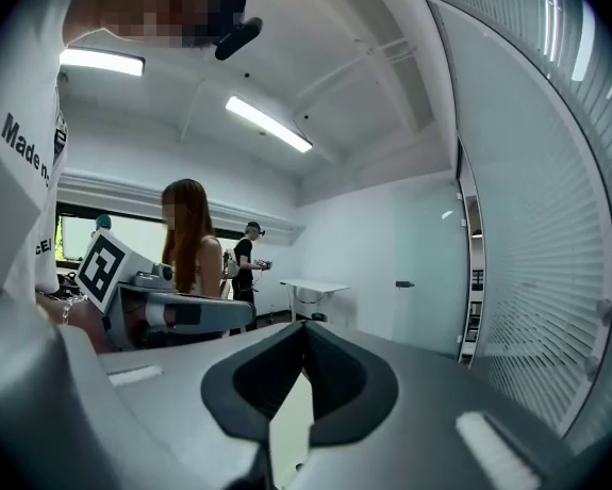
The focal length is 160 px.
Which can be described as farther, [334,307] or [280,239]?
[280,239]

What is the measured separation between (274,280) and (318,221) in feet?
4.966

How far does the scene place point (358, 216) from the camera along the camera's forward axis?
2424 millimetres

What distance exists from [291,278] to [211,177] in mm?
2452

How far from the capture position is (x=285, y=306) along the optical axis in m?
3.442

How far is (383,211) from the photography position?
2.123 meters

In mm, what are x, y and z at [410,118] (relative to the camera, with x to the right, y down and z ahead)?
(1458, -1764, 1672)

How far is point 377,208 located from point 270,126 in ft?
5.772

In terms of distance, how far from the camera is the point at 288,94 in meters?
1.568

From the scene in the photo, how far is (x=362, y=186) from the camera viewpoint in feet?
8.056

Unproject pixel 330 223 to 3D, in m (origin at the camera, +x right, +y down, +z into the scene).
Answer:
(0.432, -0.386, 2.808)

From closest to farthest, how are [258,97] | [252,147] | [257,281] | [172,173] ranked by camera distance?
[258,97] → [172,173] → [252,147] → [257,281]

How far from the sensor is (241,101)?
119.3cm

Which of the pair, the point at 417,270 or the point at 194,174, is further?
the point at 194,174

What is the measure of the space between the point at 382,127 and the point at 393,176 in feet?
2.749

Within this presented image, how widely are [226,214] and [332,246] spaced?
187.4 cm

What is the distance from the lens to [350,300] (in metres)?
2.352

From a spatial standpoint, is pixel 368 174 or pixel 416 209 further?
pixel 368 174

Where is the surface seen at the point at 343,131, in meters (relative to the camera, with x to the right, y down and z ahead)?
(0.597, -1.820, 2.240)

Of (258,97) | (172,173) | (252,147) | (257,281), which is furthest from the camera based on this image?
(257,281)

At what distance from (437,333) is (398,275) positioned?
33.56 inches

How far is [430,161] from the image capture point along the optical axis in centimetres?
172.4

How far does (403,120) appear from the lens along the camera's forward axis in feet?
5.708
